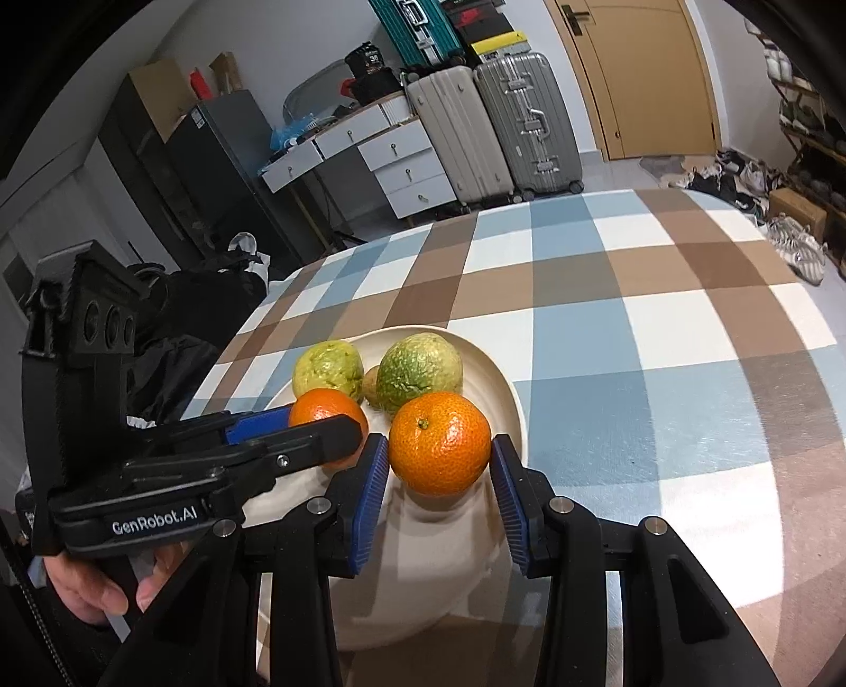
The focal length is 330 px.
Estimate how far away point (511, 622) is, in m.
0.099
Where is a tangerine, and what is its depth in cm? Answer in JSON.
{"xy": [439, 442], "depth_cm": 10.9}
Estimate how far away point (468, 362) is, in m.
0.179
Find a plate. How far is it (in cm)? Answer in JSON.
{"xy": [433, 547], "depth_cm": 13.3}
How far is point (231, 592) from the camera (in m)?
0.045
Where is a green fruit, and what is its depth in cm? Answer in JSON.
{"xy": [421, 363], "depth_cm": 15.9}
